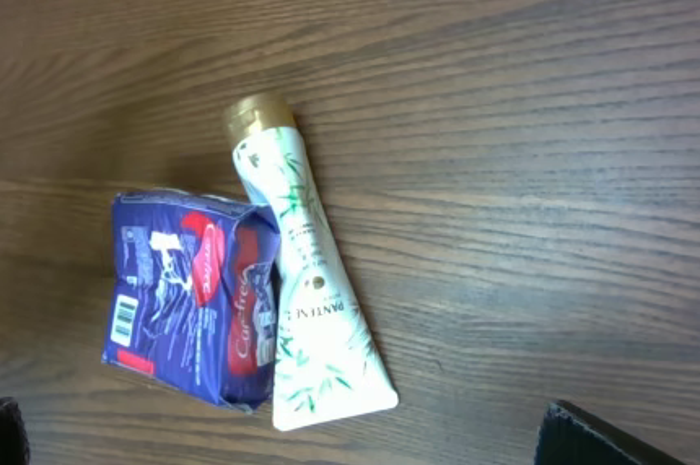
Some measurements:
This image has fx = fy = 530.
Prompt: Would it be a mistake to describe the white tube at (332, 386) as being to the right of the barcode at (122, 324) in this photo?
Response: no

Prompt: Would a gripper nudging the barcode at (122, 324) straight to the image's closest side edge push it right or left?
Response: left

